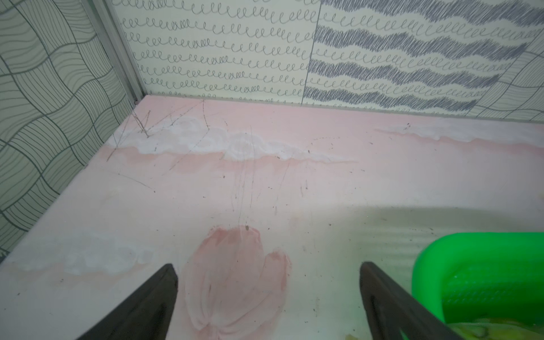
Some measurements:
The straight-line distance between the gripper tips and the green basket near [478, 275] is 7.2 inches.
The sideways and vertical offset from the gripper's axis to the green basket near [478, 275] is 6.7 inches to the right and 2.2 inches down.
